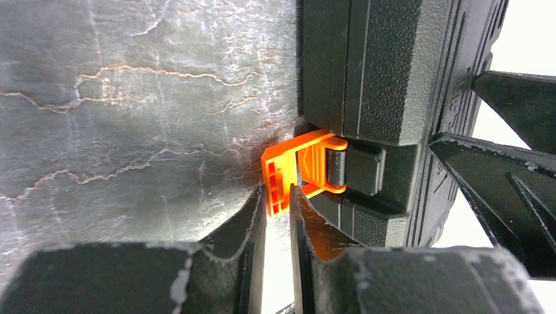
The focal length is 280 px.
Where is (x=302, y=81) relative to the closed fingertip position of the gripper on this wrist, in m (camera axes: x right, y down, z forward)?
(0.013, -0.061, 0.009)

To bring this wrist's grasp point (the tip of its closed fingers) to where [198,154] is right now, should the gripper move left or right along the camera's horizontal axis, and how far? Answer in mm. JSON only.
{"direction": "left", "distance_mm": 34}

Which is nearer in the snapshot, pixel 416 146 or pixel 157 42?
pixel 157 42

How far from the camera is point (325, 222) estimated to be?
3.74 inches

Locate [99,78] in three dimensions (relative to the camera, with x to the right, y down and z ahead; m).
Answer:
(-0.057, -0.025, 0.088)

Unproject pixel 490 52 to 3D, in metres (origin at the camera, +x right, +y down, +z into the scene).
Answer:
(0.140, -0.072, 0.190)

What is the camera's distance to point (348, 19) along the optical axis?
118 mm

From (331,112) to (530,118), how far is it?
130 mm

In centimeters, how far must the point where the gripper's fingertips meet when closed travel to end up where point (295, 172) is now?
1.5

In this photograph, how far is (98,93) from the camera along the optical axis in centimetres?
8.9

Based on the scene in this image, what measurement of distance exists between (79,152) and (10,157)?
16mm

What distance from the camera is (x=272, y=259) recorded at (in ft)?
0.62

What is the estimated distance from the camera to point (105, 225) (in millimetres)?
103

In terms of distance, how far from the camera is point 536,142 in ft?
0.58

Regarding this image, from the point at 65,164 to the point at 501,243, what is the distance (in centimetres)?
19.0

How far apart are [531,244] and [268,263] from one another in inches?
5.64

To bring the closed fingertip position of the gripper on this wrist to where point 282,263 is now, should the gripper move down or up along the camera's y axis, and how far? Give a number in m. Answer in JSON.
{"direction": "down", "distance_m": 0.056}

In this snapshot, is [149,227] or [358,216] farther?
[358,216]

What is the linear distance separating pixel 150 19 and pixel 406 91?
9.9 centimetres

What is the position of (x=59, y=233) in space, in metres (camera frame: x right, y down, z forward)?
(-0.073, 0.025, 0.092)

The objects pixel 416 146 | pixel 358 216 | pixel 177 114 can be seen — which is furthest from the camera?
pixel 358 216

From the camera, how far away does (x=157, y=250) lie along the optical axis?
0.03m

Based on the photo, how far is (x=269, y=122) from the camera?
14.9 centimetres

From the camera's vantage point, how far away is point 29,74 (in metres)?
0.08

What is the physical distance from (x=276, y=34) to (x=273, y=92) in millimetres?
28

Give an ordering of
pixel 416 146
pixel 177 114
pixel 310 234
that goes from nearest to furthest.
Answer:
pixel 310 234, pixel 177 114, pixel 416 146
